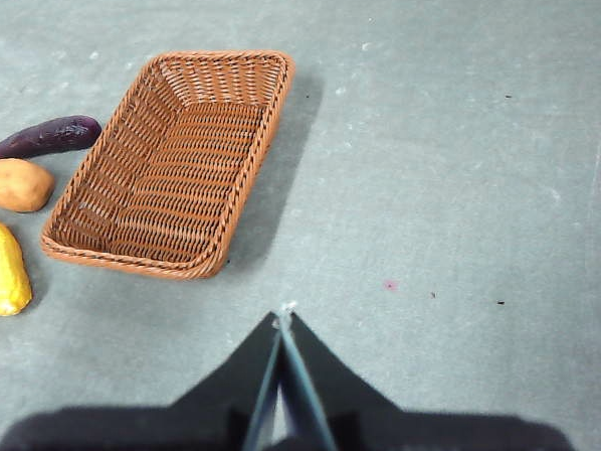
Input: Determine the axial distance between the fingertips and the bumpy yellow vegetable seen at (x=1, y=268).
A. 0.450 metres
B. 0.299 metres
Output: B
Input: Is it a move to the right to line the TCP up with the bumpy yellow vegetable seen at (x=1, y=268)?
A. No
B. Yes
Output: A
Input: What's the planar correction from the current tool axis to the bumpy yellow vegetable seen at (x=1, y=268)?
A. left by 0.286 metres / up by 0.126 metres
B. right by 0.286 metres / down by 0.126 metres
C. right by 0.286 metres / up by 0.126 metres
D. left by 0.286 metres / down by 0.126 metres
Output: D
